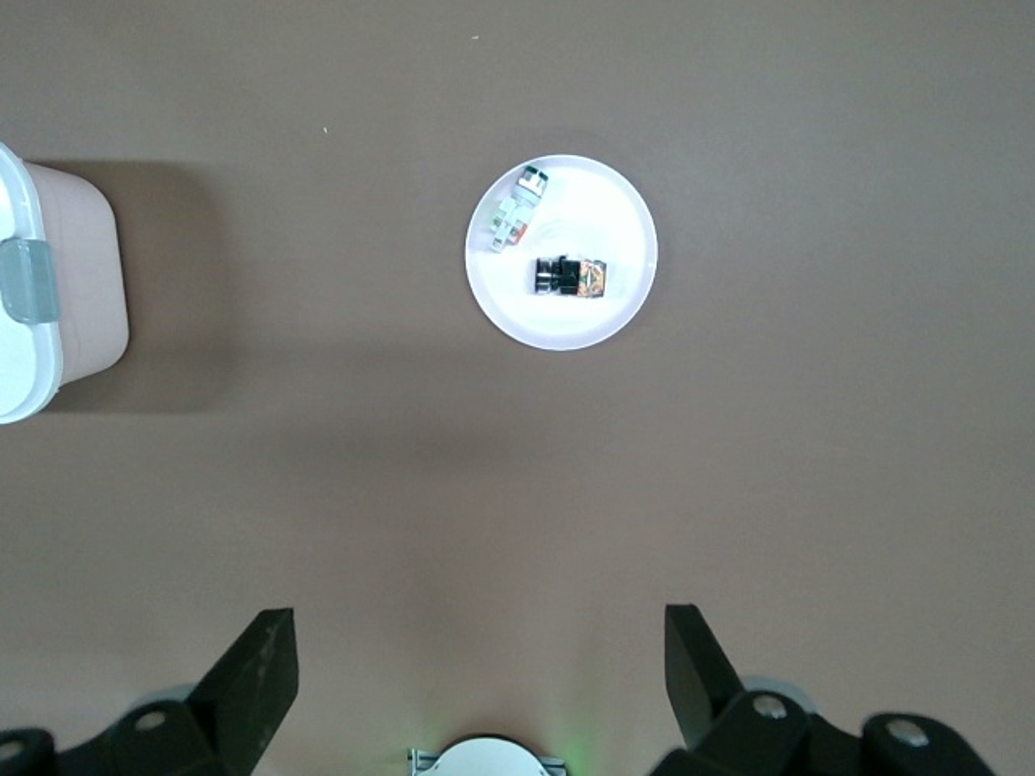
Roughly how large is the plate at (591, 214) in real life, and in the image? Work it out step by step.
True size: about 18.4 cm
Opposite edges: (561, 156), (561, 350)
Size in the image = 350 - 156 = 194 px
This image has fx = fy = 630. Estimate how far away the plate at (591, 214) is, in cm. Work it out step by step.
Depth = focal length * true size / size in the image = 630 * 18.4 / 194 = 59.8 cm
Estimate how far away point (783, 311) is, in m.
0.616
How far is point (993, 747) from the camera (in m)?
0.705
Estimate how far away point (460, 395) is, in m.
0.650
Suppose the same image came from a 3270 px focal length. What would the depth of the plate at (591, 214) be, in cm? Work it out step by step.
Depth = focal length * true size / size in the image = 3270 * 18.4 / 194 = 310.1 cm
